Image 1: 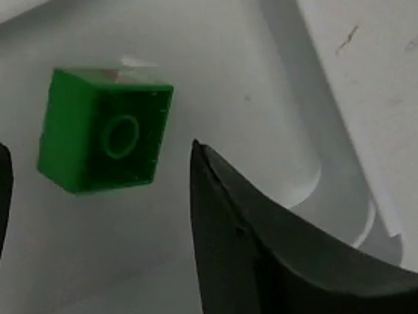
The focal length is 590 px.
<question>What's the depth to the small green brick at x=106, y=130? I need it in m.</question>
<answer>0.163</answer>
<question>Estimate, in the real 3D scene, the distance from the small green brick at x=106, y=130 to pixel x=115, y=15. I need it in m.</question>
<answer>0.042</answer>
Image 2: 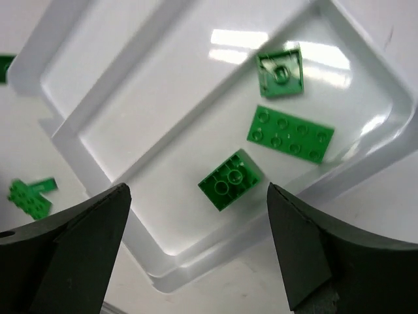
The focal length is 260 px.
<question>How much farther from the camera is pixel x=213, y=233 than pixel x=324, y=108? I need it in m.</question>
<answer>0.055</answer>
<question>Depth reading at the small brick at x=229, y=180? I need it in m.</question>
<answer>0.217</answer>
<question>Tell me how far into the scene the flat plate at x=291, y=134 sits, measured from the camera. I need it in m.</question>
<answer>0.207</answer>
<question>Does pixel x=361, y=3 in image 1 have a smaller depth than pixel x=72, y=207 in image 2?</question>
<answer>No.</answer>
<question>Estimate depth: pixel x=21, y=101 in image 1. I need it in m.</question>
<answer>0.185</answer>
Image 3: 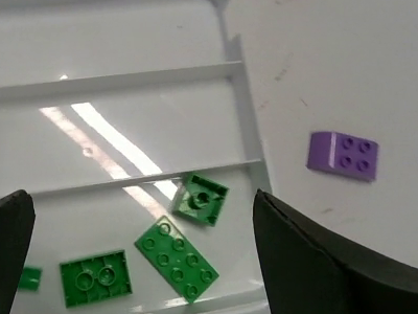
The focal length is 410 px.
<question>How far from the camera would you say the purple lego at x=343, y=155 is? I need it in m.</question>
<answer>0.361</answer>
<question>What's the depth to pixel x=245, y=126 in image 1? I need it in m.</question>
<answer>0.203</answer>
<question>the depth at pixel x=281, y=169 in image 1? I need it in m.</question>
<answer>0.210</answer>
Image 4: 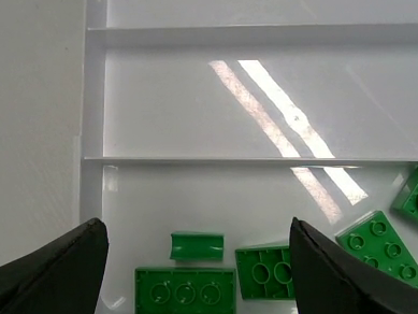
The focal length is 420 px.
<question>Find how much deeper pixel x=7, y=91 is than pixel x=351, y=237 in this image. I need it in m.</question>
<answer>0.047</answer>
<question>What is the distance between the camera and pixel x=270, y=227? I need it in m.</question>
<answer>0.272</answer>
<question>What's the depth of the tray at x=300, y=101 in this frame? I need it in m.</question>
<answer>0.278</answer>
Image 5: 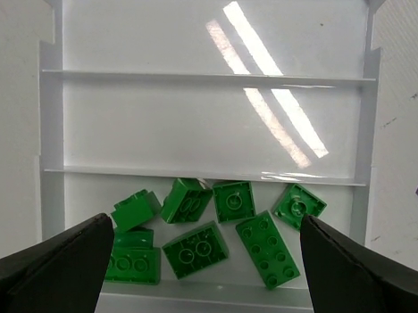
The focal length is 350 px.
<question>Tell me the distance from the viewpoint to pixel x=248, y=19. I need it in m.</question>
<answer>0.299</answer>
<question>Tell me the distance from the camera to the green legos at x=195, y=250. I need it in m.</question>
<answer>0.294</answer>
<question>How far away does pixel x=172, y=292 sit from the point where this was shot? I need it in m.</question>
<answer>0.292</answer>
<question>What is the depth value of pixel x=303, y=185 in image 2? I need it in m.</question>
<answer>0.204</answer>
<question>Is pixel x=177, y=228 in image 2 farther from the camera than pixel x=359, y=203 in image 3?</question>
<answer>No.</answer>
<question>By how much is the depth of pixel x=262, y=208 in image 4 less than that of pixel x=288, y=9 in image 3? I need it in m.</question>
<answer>0.117</answer>
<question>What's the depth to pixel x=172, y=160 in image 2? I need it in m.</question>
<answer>0.260</answer>
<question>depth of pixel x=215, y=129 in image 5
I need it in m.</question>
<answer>0.307</answer>
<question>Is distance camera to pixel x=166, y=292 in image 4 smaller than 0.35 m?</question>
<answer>Yes.</answer>
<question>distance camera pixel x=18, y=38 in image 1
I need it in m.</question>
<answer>0.178</answer>
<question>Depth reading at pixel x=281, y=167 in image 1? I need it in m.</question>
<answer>0.210</answer>
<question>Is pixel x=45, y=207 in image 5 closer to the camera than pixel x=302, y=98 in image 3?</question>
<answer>Yes.</answer>
